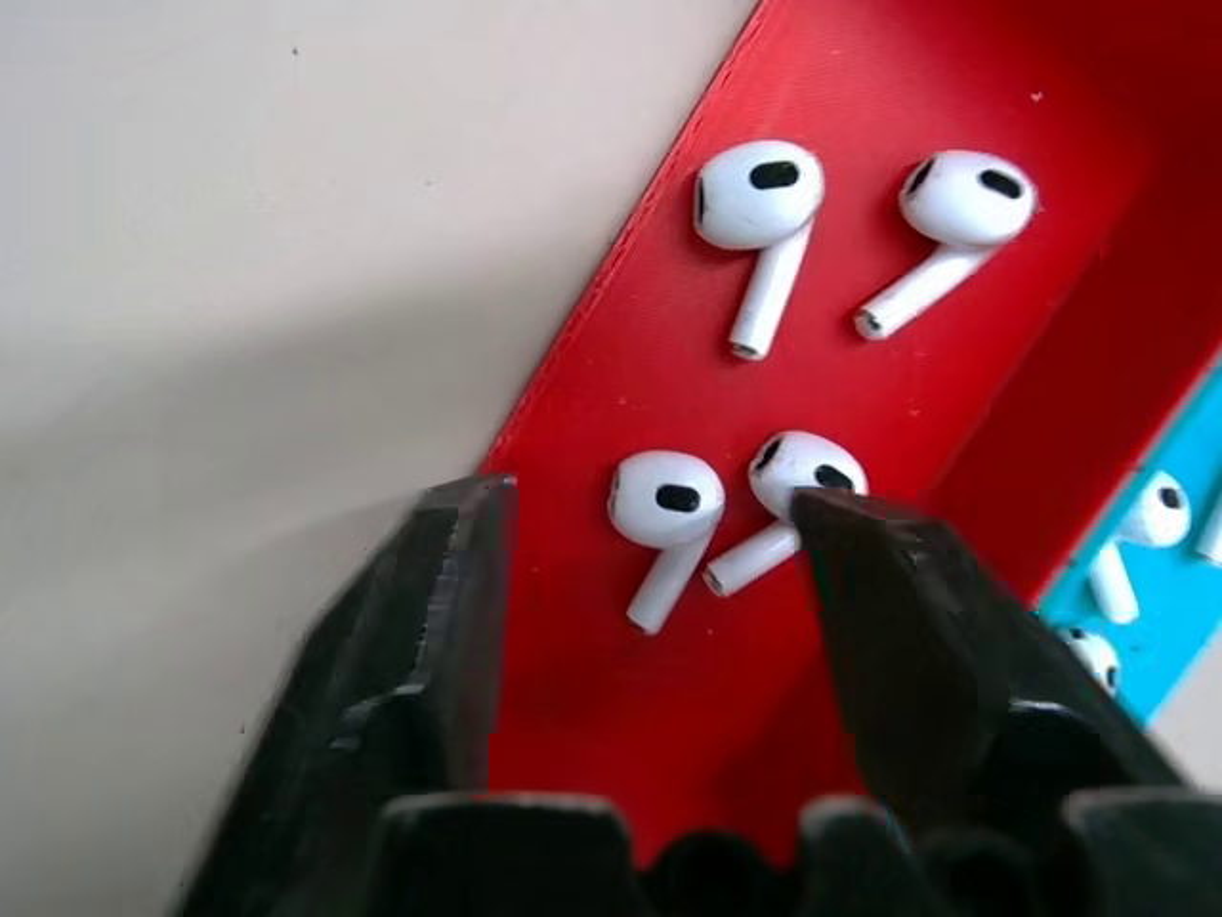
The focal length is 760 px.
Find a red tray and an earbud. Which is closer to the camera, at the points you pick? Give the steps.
Red tray: pixel (1003, 415), depth ≈ 12.6 cm
Earbud: pixel (757, 190), depth ≈ 10.2 cm
Comparison: 10.2 < 12.6
Closer to the camera: earbud
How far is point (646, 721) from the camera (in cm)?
13.2
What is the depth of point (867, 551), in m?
0.09
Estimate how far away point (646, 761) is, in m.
0.13
